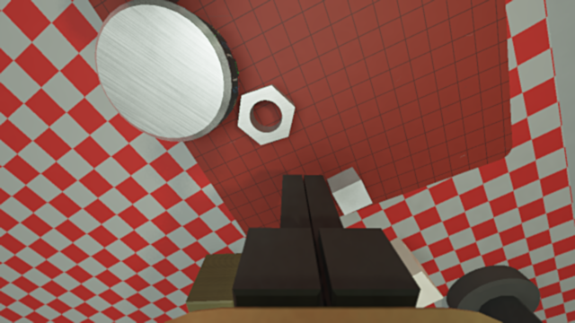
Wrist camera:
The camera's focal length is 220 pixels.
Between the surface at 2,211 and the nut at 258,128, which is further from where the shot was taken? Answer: The surface at 2,211
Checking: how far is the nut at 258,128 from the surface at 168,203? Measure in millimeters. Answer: 124 mm
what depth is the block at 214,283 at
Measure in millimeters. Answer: 204 mm
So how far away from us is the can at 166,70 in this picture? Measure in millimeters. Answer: 134 mm
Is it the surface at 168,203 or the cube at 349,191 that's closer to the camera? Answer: The cube at 349,191
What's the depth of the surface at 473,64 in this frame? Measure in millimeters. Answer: 164 mm
